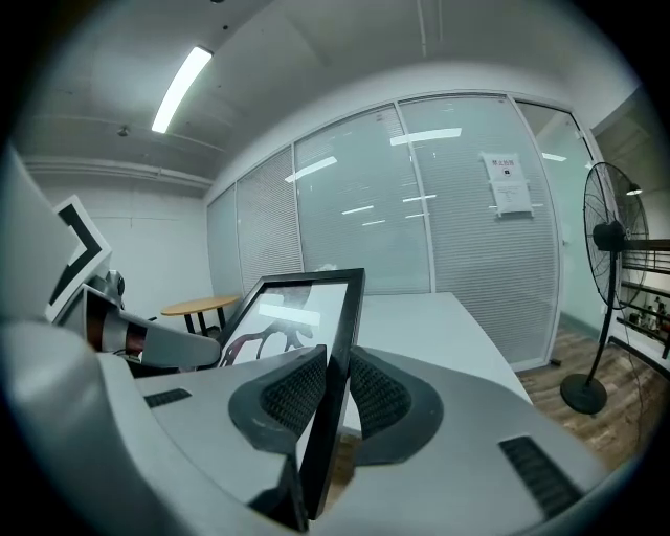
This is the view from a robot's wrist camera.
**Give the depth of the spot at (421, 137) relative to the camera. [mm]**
954 mm

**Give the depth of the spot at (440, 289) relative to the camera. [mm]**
1009 mm

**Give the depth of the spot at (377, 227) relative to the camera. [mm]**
1171 mm

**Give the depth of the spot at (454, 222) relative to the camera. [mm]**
938 mm

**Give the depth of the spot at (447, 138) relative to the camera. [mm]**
869 mm

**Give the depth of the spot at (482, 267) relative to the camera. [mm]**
876 mm

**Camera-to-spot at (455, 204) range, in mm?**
920 mm

